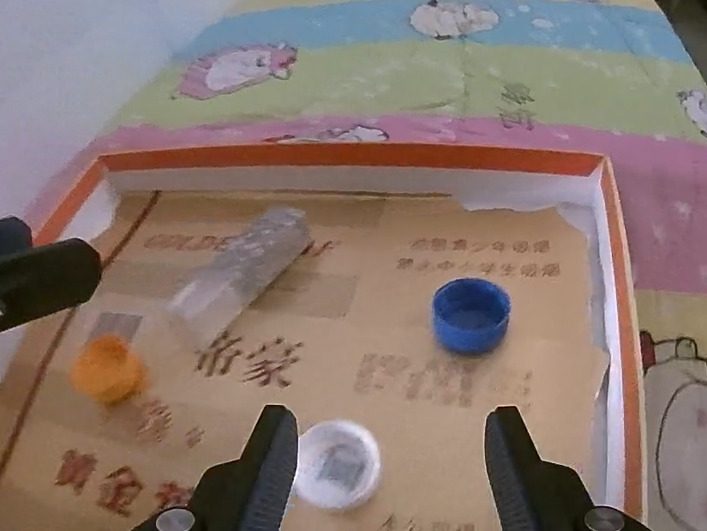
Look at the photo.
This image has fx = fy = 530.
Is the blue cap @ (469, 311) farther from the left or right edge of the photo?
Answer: Left
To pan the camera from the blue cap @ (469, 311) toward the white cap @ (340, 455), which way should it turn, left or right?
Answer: Left
